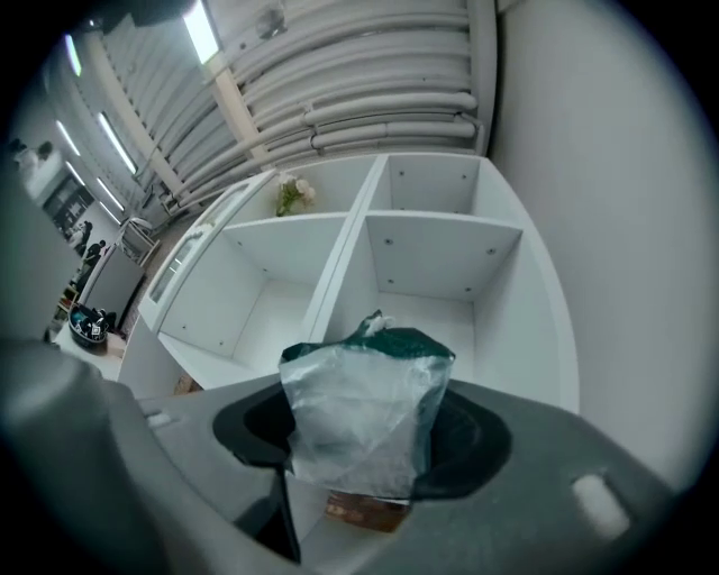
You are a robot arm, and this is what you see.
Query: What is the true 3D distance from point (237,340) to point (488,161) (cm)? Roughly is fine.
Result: 94
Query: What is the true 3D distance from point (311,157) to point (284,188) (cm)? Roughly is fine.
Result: 93
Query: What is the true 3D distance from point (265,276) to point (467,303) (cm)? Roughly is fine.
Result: 66
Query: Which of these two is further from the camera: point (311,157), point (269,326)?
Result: point (311,157)
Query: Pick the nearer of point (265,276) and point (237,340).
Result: point (237,340)
